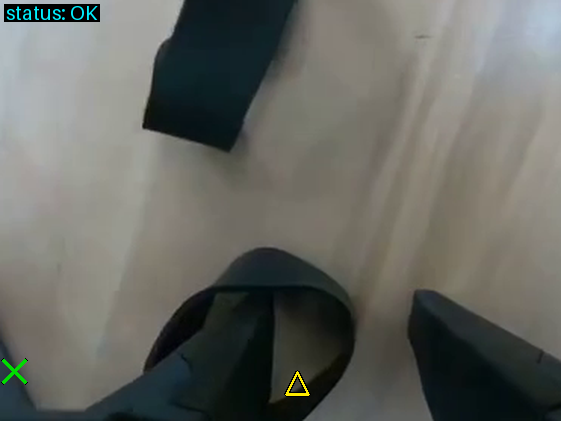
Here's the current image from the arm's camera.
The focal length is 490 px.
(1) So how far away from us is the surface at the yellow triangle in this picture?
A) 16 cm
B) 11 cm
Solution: B
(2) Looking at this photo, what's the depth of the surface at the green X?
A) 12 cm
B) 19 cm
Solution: A
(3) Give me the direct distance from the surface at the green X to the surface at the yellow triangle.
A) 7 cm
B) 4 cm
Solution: A
